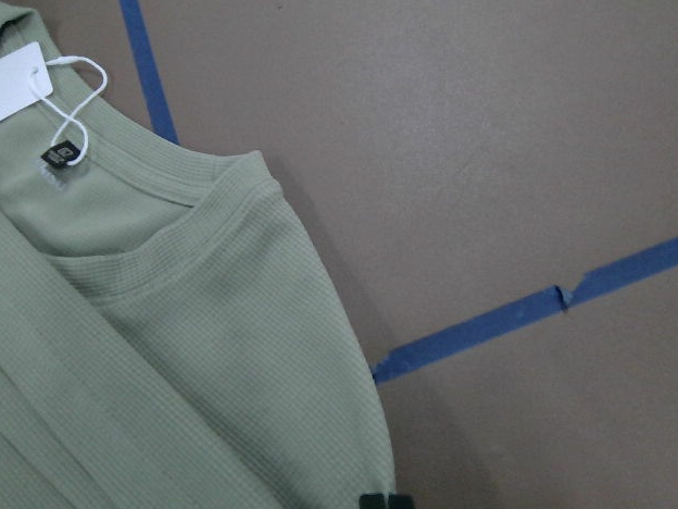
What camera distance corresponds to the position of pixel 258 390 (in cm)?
18.9

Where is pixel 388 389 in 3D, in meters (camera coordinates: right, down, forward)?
(0.018, 0.049, 0.182)

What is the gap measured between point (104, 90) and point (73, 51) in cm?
3.6

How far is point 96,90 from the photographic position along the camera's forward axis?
0.254m

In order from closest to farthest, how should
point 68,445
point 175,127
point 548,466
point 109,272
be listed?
point 548,466 < point 68,445 < point 109,272 < point 175,127

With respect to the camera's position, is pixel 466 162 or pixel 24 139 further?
pixel 24 139

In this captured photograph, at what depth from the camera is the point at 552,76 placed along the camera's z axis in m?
0.220

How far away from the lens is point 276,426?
0.183 metres

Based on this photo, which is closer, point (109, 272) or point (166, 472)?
point (166, 472)

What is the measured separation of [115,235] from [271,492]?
12.7 centimetres

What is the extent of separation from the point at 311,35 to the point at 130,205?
0.391 feet

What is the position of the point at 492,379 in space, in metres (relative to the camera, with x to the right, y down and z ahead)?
(0.054, 0.044, 0.177)

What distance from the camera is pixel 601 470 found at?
0.538ft

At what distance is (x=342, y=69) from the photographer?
9.35 inches

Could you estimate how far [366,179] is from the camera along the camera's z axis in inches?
8.48

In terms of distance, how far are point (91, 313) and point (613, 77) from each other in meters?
0.243

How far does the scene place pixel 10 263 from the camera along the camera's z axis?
221 millimetres

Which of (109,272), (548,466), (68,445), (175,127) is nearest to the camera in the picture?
(548,466)

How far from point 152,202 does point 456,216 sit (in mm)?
134

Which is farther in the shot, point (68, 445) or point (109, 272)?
point (109, 272)

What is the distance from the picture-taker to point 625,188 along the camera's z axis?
7.81 inches

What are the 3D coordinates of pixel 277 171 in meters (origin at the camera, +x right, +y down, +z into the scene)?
(-0.027, -0.037, 0.223)

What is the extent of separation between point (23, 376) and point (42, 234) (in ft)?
0.215
